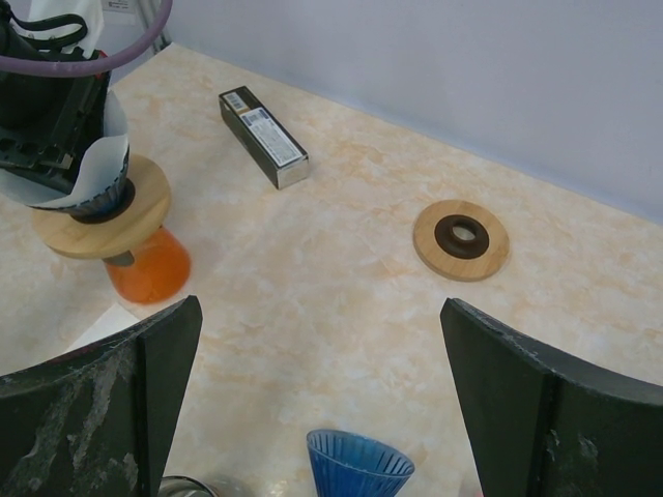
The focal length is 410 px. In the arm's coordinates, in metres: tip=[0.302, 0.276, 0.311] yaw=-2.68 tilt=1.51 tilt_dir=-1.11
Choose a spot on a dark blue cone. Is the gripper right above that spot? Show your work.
Dark blue cone: pixel (376, 461)
Going straight down, the gripper lands at: (319, 446)
Gap right in the picture ≈ 0.052 m
Gap up in the picture ≈ -0.007 m
Picture right, in the arm's axes = (cos(yaw), sin(yaw)) = (cos(-2.68), sin(-2.68)) = (-0.895, -0.445)
Picture up, in the arm's axes = (-sin(yaw), cos(yaw)) = (0.445, -0.895)
Move = gap right · picture right + gap up · picture up = 0.052 · (-0.895, -0.445) + (-0.007) · (0.445, -0.895) = (-0.050, -0.017) m
New position = tip + move = (0.302, 0.276) + (-0.050, -0.017) = (0.252, 0.259) m
Distance to move = √((-0.050)² + (-0.017)²) = 0.053 m
Lined up (within 0.02 m)? 0.053 ≥ 0.02, so no
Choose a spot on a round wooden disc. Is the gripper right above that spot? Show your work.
Round wooden disc: pixel (463, 269)
Going straight down, the gripper lands at: (319, 446)
Gap right in the picture ≈ 0.170 m
Gap up in the picture ≈ 0.200 m
Picture right, in the arm's axes = (cos(yaw), sin(yaw)) = (cos(-2.68), sin(-2.68)) = (-0.895, -0.445)
Picture up, in the arm's axes = (-sin(yaw), cos(yaw)) = (0.445, -0.895)
Move = gap right · picture right + gap up · picture up = 0.170 · (-0.895, -0.445) + 0.200 · (0.445, -0.895) = (-0.063, -0.255) m
New position = tip + move = (0.302, 0.276) + (-0.063, -0.255) = (0.239, 0.021) m
Distance to move = √((-0.063)² + (-0.255)²) = 0.263 m
Lined up (within 0.02 m)? 0.263 ≥ 0.02, so no
